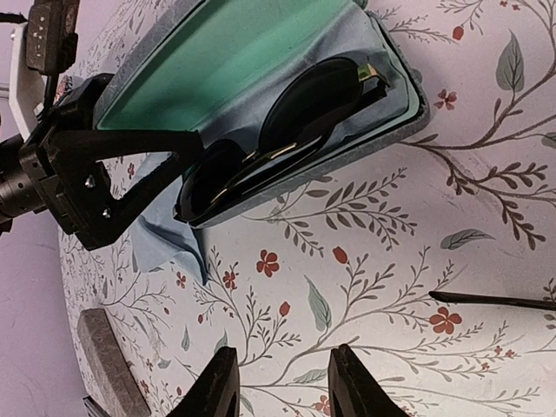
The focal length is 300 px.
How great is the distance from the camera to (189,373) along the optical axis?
22.4 centimetres

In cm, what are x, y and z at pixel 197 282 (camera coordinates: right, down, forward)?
(-6.2, 5.8, 21.5)

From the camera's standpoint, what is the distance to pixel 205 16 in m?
0.10

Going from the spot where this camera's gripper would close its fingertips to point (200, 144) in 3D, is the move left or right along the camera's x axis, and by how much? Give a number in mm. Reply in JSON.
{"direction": "left", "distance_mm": 44}

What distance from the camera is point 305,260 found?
0.16 meters

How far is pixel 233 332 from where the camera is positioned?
0.19 metres

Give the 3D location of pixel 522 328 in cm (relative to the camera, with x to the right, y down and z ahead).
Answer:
(10.7, 5.4, 9.2)

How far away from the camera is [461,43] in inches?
4.30

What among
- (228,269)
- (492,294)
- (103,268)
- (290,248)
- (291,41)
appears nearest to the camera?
(492,294)

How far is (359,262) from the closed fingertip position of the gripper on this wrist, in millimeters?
66

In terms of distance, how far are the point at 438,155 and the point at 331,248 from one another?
71 mm

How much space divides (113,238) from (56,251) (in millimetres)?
576

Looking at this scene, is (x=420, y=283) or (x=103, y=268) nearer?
(x=420, y=283)

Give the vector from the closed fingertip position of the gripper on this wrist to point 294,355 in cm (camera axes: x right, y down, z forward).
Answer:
(0.8, 3.7, 6.9)

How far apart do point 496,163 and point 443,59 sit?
0.06 metres

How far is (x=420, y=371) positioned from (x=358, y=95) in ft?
0.44

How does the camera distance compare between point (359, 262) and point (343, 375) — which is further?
point (359, 262)

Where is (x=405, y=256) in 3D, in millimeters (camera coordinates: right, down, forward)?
(58, 23, 128)

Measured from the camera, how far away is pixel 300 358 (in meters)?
0.16

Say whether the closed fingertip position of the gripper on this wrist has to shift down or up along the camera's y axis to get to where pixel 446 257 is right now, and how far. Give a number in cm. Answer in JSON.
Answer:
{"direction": "up", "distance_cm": 3.0}

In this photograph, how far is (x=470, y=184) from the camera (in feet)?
0.36

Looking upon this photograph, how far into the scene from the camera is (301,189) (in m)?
0.16

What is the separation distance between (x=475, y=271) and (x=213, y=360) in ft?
0.37

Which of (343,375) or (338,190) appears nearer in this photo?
(343,375)

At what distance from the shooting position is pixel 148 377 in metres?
0.27

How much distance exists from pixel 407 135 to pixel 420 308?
8.1 cm

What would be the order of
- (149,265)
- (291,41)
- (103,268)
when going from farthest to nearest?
(103,268) > (149,265) > (291,41)
